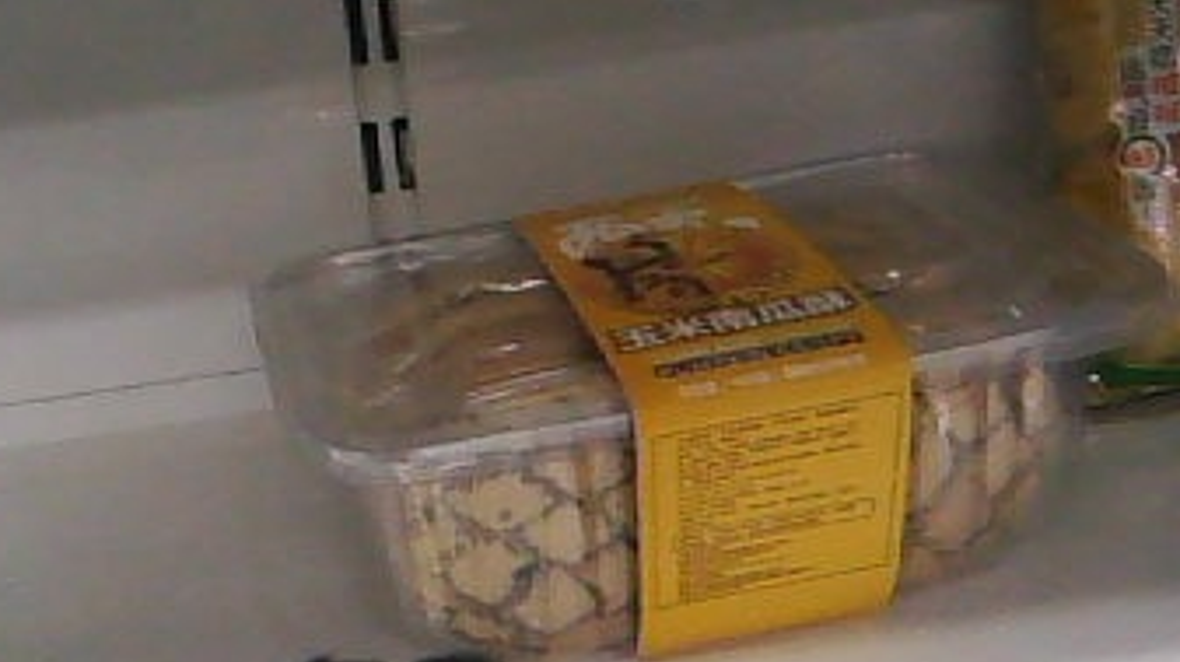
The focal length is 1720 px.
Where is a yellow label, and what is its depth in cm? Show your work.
Pixel: (761, 373)
Edge pixels: (635, 430), (908, 352)
Span in the image = sqrt((908 - 635)^2 + (430 - 352)^2) = 284 px
True span: about 7.2 cm
Depth = focal length * true span / span in the image = 1720 * 7.2 / 284 = 43.6 cm
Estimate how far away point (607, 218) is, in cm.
55.4
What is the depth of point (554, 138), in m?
0.636
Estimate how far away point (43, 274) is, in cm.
65.0
